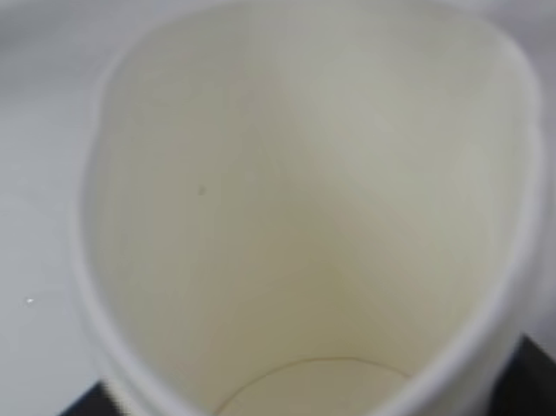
distance from camera to the surface at (x=44, y=277)?
289 millimetres

How far does the surface at (x=10, y=47) lie from the point of view of this shot?
431 millimetres

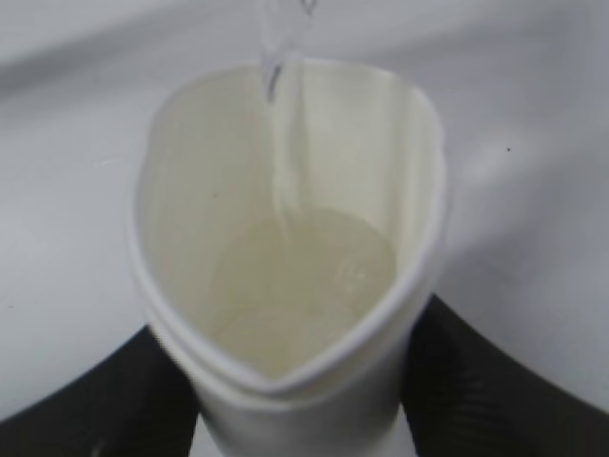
distance from camera to the surface at (x=540, y=385)?
74 millimetres

How far does the surface at (x=30, y=61) lie from the point of view of this shot?
440 millimetres

